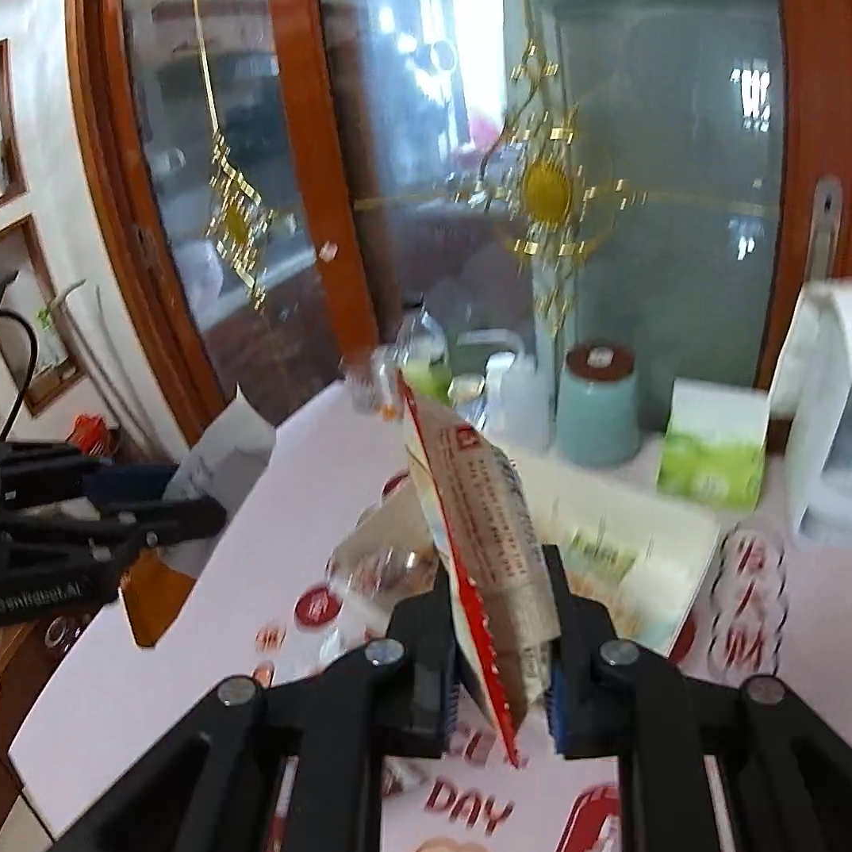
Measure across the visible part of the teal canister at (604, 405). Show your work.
True size ≈ 9.9 cm
Edge pixels: (558, 405), (637, 405)
Size in the image = 637 − 558 = 79 px
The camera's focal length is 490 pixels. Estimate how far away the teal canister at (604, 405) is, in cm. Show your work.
Distance from the camera = focal length × true size ÷ size in the image = 490 × 9.9 ÷ 79 = 61.4 cm
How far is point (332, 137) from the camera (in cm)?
57.5
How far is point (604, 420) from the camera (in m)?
0.580
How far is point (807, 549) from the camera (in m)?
0.467
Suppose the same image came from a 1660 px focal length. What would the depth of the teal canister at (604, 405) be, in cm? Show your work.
Distance from the camera = focal length × true size ÷ size in the image = 1660 × 9.9 ÷ 79 = 208.0 cm
